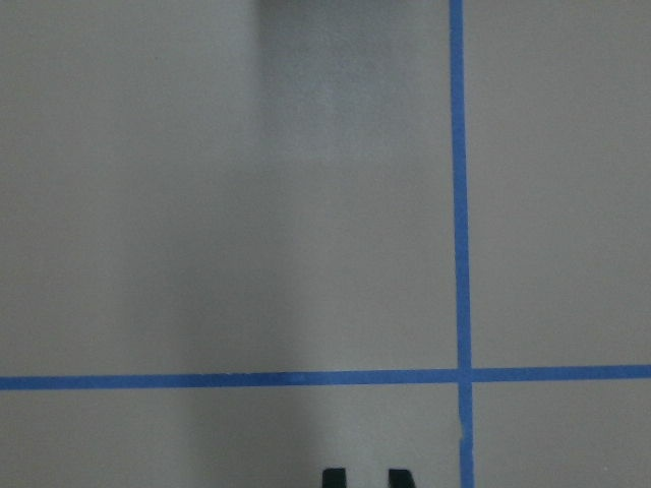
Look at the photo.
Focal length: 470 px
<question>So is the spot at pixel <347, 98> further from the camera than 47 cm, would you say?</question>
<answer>No.</answer>
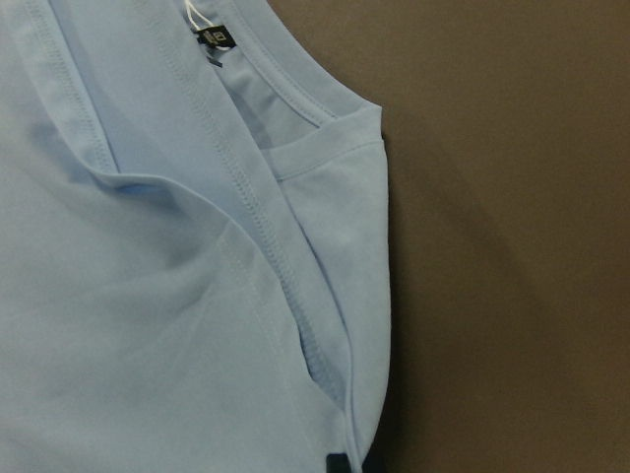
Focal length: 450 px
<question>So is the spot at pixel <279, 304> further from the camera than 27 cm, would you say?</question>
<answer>No.</answer>
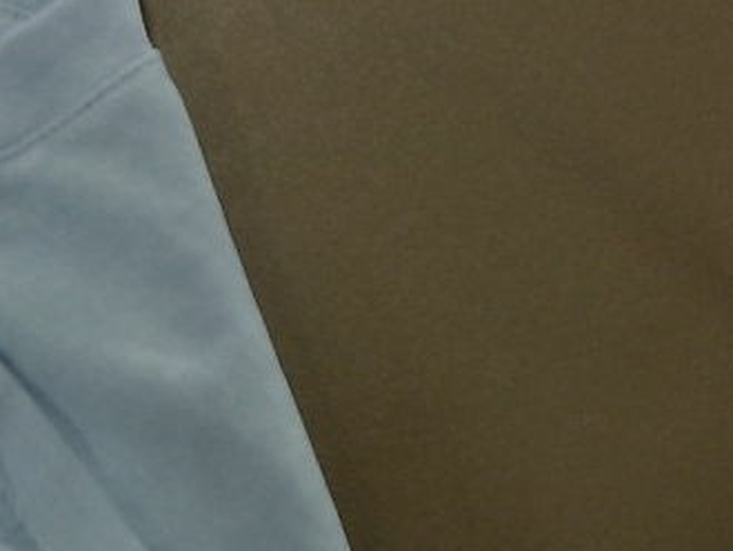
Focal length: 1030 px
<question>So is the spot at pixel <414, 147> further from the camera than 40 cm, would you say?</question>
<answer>No.</answer>
